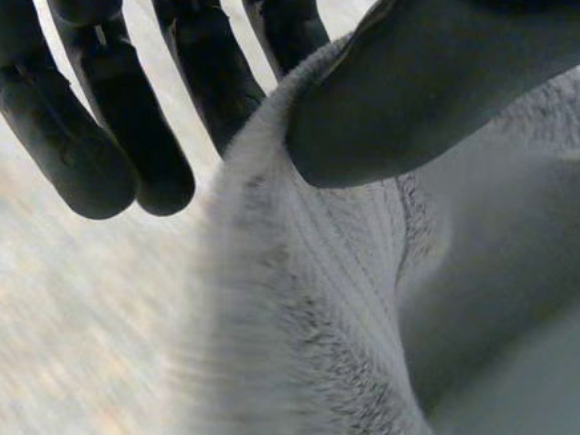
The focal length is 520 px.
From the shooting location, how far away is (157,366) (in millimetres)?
524

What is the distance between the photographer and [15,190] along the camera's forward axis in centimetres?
50.4

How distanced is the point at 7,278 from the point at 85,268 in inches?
2.95

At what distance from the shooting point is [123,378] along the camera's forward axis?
511 millimetres

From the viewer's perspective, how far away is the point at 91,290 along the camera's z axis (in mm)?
514

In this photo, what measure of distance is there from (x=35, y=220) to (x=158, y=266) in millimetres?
133

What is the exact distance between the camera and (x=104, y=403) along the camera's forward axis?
50.1cm

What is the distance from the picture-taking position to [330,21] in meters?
0.659

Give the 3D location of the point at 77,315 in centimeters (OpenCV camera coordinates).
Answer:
(-21.3, 9.9, 50.6)

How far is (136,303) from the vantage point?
0.527 meters

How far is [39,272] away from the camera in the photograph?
1.642 ft

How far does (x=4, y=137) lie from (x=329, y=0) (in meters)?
0.420

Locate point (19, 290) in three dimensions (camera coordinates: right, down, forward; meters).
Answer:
(-0.266, 0.072, 0.491)

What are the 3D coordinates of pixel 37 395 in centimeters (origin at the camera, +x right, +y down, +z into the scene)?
(-24.3, 17.2, 48.3)

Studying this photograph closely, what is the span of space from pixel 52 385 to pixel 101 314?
0.081 metres

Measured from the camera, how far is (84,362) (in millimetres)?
501
